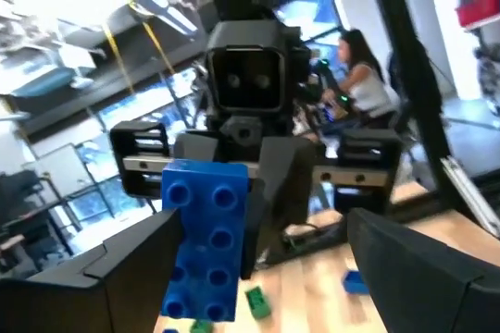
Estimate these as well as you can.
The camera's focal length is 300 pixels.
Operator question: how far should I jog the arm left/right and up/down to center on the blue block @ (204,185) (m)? 0.023m left, then 0.012m up.
